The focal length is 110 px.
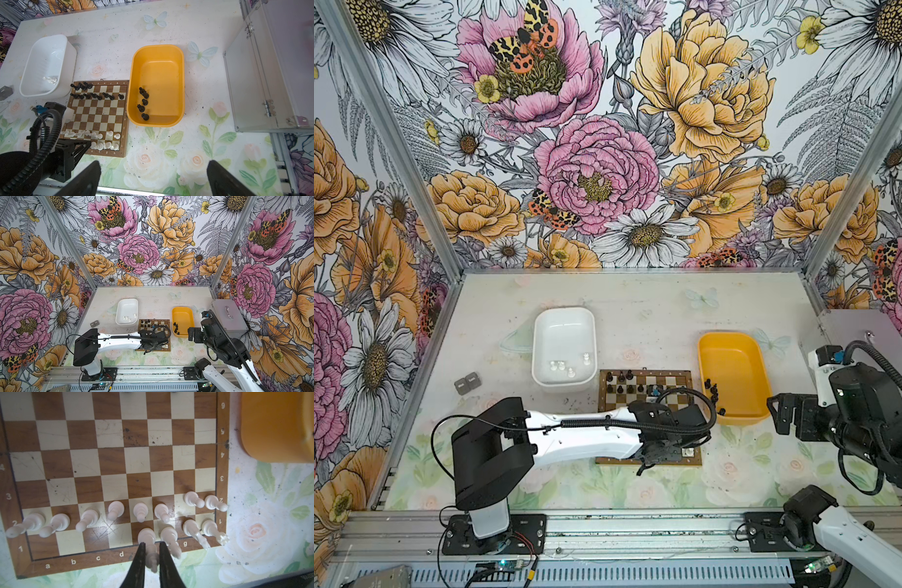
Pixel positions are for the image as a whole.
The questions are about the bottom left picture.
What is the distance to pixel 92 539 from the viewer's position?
0.120 metres

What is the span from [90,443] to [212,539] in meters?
0.174

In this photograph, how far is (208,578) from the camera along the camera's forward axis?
0.543ft

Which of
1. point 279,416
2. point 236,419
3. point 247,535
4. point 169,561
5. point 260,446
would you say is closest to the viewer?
point 169,561

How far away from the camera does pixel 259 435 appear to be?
0.381ft

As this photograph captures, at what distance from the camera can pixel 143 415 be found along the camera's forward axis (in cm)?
11.2

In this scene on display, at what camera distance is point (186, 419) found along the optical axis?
0.118 metres

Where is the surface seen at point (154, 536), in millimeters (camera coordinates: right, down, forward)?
(2, 53, 122)

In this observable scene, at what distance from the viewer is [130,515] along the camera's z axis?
122mm

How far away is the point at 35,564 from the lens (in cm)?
11.5

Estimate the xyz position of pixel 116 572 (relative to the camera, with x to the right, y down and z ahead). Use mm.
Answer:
(-49, 106, 145)

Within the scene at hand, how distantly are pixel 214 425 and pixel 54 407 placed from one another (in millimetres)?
161

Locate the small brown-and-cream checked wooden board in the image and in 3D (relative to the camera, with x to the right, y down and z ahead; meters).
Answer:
(110,460), at (-0.043, -0.025, 0.113)

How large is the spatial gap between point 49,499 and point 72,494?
0.89 inches

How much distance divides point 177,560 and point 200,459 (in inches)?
5.14

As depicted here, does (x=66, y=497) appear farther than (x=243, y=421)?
No

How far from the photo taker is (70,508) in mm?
113

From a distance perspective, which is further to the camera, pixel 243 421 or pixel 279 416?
pixel 243 421
